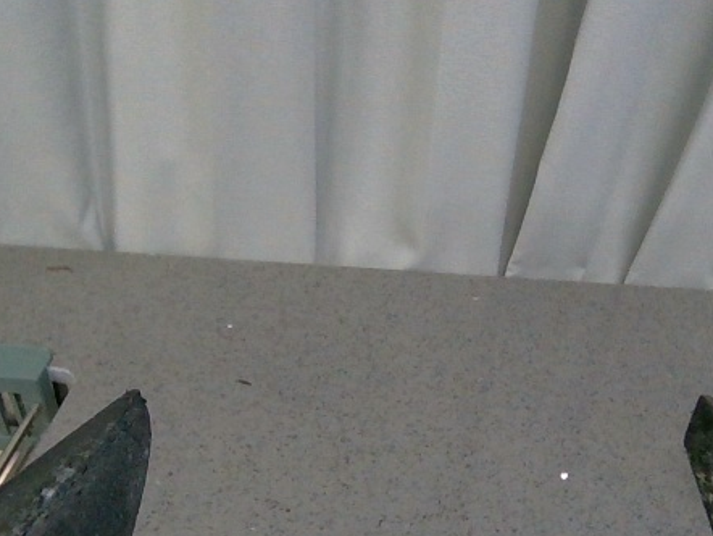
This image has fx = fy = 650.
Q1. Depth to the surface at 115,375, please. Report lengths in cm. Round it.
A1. 51 centimeters

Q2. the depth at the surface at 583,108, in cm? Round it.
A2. 57 centimeters

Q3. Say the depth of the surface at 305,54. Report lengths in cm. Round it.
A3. 55 centimeters

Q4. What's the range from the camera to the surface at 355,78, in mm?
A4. 579 millimeters

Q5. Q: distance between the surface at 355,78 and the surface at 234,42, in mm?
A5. 108 millimeters

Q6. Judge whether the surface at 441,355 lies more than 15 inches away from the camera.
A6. Yes

